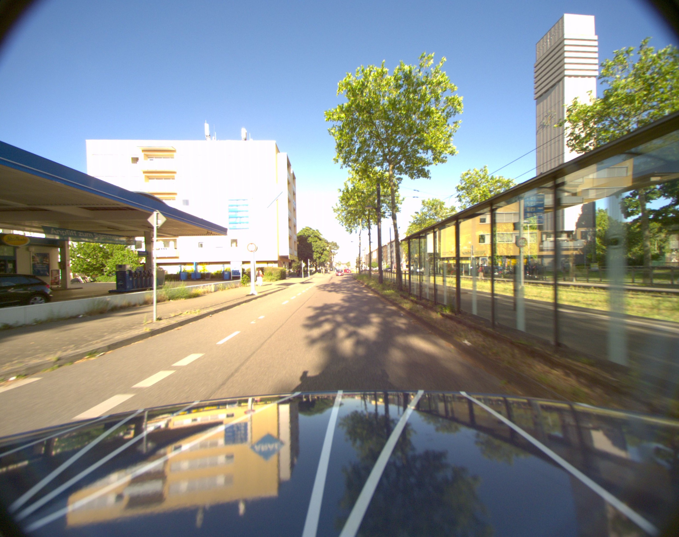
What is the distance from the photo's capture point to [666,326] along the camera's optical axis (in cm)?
560

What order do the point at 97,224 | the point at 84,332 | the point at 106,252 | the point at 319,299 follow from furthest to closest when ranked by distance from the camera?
the point at 106,252, the point at 97,224, the point at 319,299, the point at 84,332

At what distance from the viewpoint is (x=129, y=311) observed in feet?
30.9

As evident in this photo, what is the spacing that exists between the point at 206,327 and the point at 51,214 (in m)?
15.6

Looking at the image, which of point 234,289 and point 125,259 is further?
point 125,259

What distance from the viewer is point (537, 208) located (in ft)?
17.0

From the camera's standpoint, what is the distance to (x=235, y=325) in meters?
7.53

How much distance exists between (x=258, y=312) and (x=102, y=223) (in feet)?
44.3

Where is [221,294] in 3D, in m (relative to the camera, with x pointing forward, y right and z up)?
(15.65, -7.85, -1.49)

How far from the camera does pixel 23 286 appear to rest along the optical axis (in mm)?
8889

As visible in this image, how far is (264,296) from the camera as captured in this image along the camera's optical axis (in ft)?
48.0

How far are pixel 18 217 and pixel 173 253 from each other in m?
19.6

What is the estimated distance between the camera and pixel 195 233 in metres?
20.1

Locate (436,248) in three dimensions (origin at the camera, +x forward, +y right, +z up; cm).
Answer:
(703, 281, 66)

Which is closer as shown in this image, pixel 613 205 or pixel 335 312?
pixel 613 205

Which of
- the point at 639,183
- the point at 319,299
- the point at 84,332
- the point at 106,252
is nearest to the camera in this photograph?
the point at 639,183

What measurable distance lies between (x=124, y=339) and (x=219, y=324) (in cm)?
232

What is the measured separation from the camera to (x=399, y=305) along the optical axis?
9.16 meters

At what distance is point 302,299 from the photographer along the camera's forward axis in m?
13.4

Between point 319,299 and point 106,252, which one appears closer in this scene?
point 319,299

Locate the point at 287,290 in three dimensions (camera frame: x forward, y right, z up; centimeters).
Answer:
(1906, -425, -157)

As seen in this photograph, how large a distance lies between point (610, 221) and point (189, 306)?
12.9 meters

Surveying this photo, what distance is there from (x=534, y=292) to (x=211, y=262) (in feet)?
122
